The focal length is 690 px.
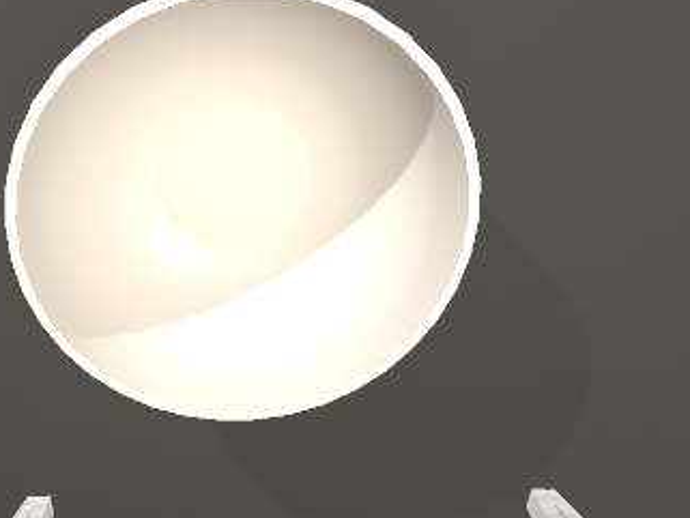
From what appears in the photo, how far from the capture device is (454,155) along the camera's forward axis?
0.707ft

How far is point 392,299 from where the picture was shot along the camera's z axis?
0.811 ft

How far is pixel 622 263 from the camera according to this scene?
30.4 cm

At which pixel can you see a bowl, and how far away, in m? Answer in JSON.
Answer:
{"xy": [241, 198], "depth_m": 0.253}

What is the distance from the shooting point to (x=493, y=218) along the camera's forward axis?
0.928 ft

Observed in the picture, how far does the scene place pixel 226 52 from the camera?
8.75 inches

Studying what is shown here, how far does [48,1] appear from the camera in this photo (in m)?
0.214
